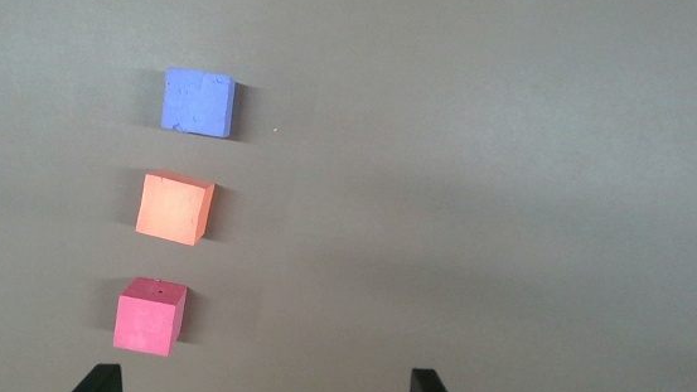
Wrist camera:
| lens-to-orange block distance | 49.4 cm |
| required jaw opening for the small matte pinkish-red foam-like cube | 6.5 cm |
